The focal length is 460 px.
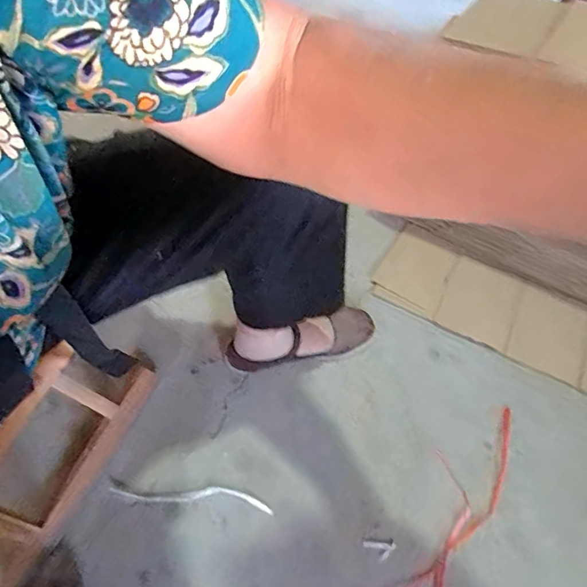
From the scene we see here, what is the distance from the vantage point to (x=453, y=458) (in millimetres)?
630

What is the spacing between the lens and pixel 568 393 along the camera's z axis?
25.93 inches

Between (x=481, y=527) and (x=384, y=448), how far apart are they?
0.498ft

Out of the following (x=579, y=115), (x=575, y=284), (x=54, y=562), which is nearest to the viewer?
(x=579, y=115)

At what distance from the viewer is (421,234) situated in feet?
2.549

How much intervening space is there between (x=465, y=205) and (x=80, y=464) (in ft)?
1.959

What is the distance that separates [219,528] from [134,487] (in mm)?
125

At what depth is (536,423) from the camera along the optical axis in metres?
0.640

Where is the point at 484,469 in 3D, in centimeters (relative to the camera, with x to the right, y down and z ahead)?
(25.7, 23.6, 61.9)

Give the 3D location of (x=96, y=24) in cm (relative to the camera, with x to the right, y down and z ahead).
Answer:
(-7.5, -10.2, 17.5)

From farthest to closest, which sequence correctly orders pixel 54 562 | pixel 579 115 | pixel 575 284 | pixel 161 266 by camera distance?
pixel 575 284, pixel 54 562, pixel 161 266, pixel 579 115

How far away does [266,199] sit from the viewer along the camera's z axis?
0.339 meters

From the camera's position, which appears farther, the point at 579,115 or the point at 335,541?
the point at 335,541

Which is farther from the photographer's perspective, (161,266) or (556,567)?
(556,567)

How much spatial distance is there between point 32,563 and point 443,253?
2.300ft

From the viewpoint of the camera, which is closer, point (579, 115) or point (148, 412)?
point (579, 115)

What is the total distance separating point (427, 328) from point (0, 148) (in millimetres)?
617

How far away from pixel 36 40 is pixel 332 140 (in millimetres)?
130

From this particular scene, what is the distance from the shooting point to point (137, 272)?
0.378m

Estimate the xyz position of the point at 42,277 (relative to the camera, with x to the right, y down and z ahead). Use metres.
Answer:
(-0.149, -0.010, 0.272)

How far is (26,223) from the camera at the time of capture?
0.816 feet

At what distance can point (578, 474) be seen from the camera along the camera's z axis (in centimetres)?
61.0

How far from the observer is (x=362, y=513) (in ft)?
1.987
